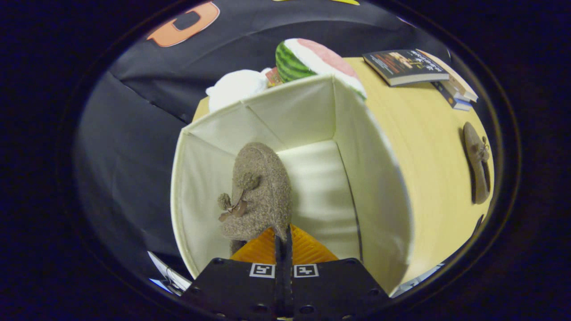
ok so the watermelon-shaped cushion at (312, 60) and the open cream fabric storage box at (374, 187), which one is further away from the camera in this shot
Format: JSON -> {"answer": "watermelon-shaped cushion"}
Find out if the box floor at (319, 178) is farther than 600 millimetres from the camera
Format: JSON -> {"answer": false}
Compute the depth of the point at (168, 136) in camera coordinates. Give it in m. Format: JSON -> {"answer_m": 0.557}
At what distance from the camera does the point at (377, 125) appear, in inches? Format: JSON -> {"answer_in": 3.4}
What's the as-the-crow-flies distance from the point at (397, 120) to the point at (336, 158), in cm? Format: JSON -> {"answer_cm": 18.4}
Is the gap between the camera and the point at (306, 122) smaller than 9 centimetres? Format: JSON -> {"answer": false}
